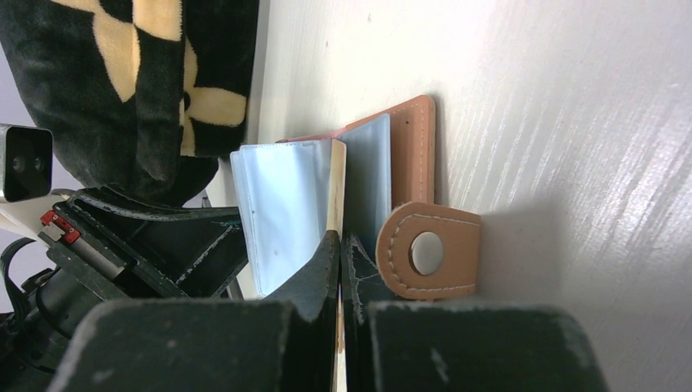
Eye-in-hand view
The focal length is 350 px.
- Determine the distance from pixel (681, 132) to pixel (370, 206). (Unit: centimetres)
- Somewhere around 9.1 cm.
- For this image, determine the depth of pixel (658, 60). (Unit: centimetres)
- Around 6.6 cm.
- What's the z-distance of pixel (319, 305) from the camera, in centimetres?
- Around 7.3 cm.
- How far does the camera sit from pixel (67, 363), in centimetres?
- Pixel (67, 363) sits about 3.1 cm away.
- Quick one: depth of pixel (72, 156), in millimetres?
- Pixel (72, 156) sits about 312 mm away.
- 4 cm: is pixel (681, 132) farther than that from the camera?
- Yes.
